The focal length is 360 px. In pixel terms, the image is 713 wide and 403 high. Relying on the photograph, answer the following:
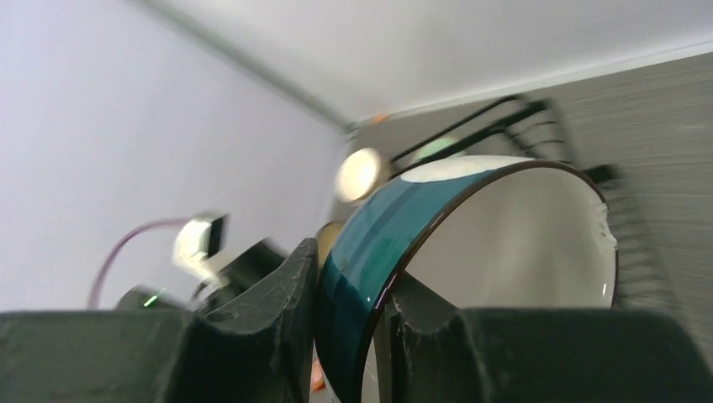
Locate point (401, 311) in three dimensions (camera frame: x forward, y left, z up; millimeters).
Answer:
(77, -10, -23)

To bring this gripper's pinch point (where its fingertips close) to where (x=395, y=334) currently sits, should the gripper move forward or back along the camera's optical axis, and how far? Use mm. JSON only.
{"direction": "back", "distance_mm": 76}

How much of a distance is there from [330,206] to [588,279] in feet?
2.73

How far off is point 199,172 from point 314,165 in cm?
32.6

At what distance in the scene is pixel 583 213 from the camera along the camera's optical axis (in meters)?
0.16

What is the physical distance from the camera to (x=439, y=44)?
0.63m

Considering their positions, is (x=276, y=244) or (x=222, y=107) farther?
(x=276, y=244)

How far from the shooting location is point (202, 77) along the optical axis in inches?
33.17

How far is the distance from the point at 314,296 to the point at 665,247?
1.653 ft

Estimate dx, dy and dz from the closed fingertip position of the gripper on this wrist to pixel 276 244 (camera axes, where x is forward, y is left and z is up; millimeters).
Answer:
(826, 200, -86)

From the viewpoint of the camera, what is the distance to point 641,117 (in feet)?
1.64

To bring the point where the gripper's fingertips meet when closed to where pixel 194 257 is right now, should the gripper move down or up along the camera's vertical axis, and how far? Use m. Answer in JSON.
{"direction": "down", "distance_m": 0.032}

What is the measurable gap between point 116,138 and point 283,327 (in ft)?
2.72

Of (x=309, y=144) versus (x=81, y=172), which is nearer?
(x=81, y=172)

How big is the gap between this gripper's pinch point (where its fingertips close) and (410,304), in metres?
0.07

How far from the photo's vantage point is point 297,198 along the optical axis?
101.5 cm

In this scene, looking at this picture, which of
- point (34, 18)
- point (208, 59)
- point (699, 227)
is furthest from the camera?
point (208, 59)

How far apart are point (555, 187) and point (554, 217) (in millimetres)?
17

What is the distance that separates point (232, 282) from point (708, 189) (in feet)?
1.79

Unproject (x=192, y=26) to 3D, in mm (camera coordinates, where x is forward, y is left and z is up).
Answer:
(772, 341, 385)

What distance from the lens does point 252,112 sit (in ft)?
3.04

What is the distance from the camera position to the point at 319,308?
0.395 feet

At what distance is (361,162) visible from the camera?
0.81 meters

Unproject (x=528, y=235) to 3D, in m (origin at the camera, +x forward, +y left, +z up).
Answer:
(0.173, -0.084, -0.014)

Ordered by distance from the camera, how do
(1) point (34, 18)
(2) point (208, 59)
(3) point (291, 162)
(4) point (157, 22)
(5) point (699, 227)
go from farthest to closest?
(3) point (291, 162) > (2) point (208, 59) > (4) point (157, 22) > (1) point (34, 18) > (5) point (699, 227)

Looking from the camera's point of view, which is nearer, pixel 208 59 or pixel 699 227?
pixel 699 227

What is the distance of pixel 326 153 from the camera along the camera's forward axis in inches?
42.43
